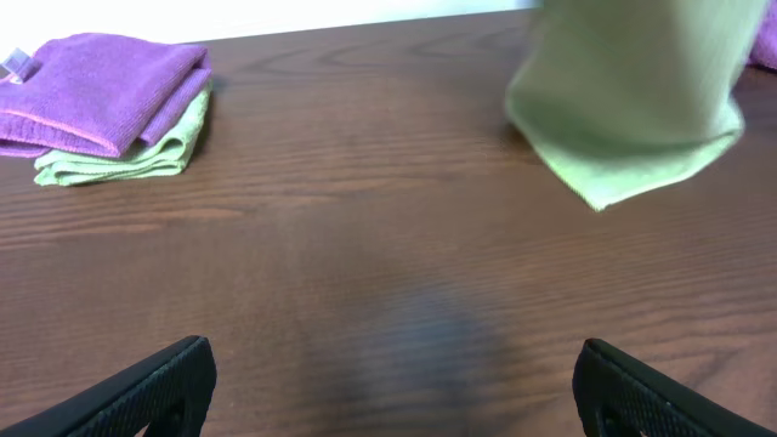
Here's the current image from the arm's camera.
Own-frame vertical fingertip shift toward the cloth @ (114, 85) - Up
camera range to the cloth @ (114, 85) - 33.5 cm
the cloth @ (114, 85) lateral side vs the fingertips - Left
